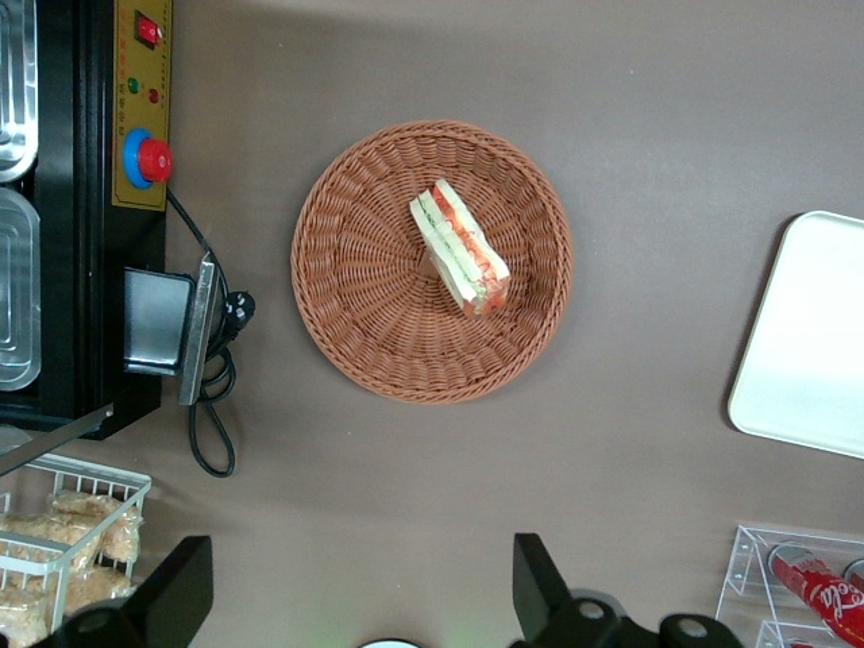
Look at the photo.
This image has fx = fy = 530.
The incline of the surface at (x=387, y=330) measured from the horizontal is 3°.
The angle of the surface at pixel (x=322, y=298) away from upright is 40°.
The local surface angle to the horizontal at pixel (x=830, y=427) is 1°.
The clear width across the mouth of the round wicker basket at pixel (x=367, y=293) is 27.2 cm.
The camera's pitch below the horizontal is 82°.
